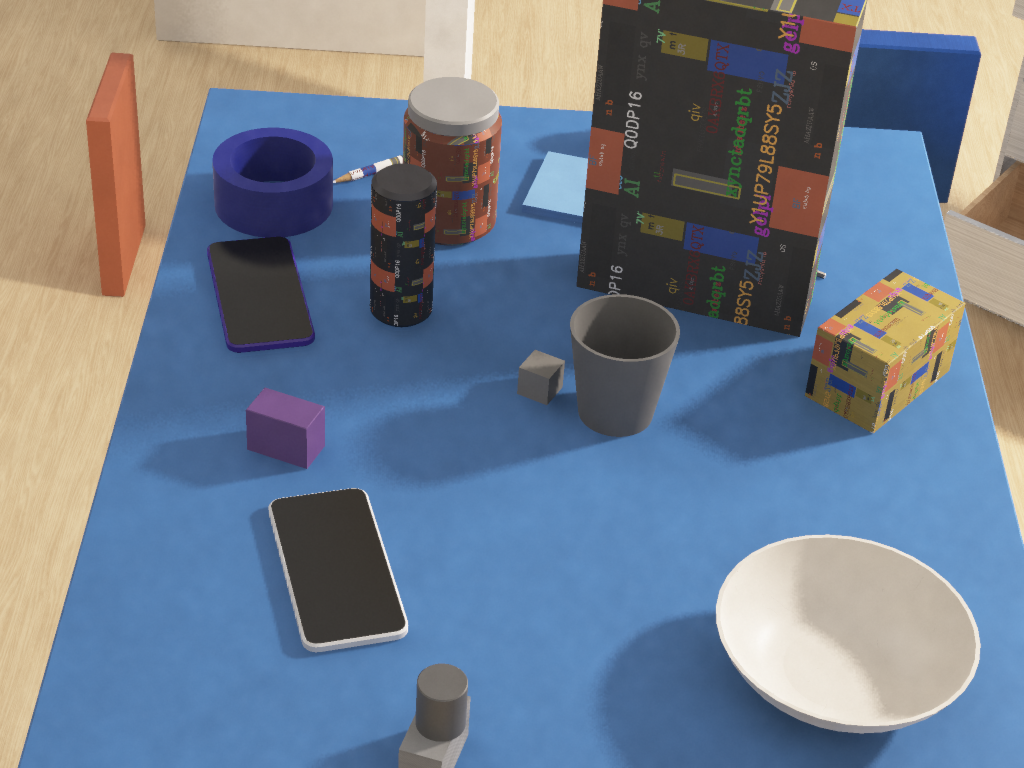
Question: I wonder if the jar @ (456,153) is further away from the camera than the bowl @ (847,633).
(A) Yes
(B) No
Answer: (A) Yes

Question: Which is closer: pixel (177,90), the box @ (884,350)?
(A) the box @ (884,350)
(B) pixel (177,90)
Answer: (A) the box @ (884,350)

Question: Is the distance from the camera to pixel (539,169) greater than the distance to the cup @ (619,382)?
(A) Yes
(B) No
Answer: (A) Yes

Question: Roughly how far is pixel (667,676) from the box @ (884,350) in the actual scene?
(A) 152 cm
(B) 73 cm
(C) 35 cm
Answer: (C) 35 cm

Question: So how far away from us is pixel (922,718) in this picture?
(A) 132 cm
(B) 35 cm
(C) 67 cm
Answer: (A) 132 cm

Question: Quick one: pixel (667,676) or pixel (429,299), which is farther out from the camera?
(A) pixel (429,299)
(B) pixel (667,676)
Answer: (A) pixel (429,299)

